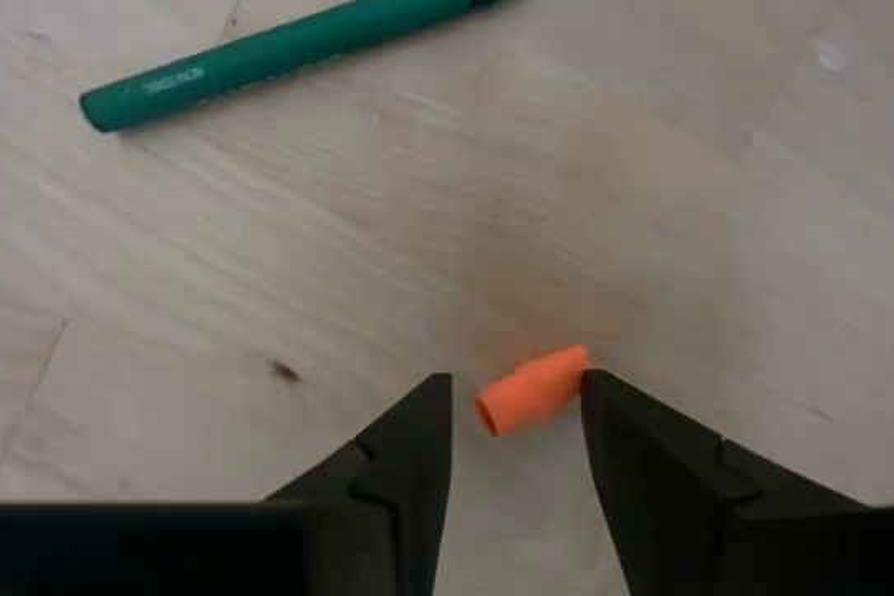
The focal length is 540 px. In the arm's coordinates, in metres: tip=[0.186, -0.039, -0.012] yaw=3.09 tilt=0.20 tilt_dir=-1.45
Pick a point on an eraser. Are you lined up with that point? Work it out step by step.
Eraser: at (532, 393)
Where the gripper would land: (516, 392)
Offset right in the picture: about 0.003 m
Offset up in the picture: about 0.001 m
Picture right, in the arm's axes = (cos(yaw), sin(yaw)) = (cos(3.09), sin(3.09)) = (-0.999, 0.052)
Picture up, in the arm's axes = (-sin(yaw), cos(yaw)) = (-0.052, -0.999)
Move = offset right * picture right + offset up * picture up = 0.003 * (-0.999, 0.052) + 0.001 * (-0.052, -0.999) = (-0.003, -0.001) m
New position = tip + move = (0.186, -0.039) + (-0.003, -0.001) = (0.183, -0.040) m
Distance to move = sqrt((-0.003)^2 + (-0.001)^2) = 0.003 m
Lined up (within 0.02 m)? 0.003 < 0.02, so yes
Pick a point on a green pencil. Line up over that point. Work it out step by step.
Green pencil: at (264, 62)
Where the gripper would land: (516, 392)
Offset right in the picture: about -0.048 m
Offset up in the picture: about 0.064 m
Picture right, in the arm's axes = (cos(yaw), sin(yaw)) = (cos(3.09), sin(3.09)) = (-0.999, 0.052)
Picture up, in the arm's axes = (-sin(yaw), cos(yaw)) = (-0.052, -0.999)
Move = offset right * picture right + offset up * picture up = -0.048 * (-0.999, 0.052) + 0.064 * (-0.052, -0.999) = (0.045, -0.066) m
New position = tip + move = (0.186, -0.039) + (0.045, -0.066) = (0.231, -0.105) m
Distance to move = sqrt(0.045^2 + (-0.066)^2) = 0.080 m
Lined up before moving (within 0.02 m)? 0.080 >= 0.02, so no
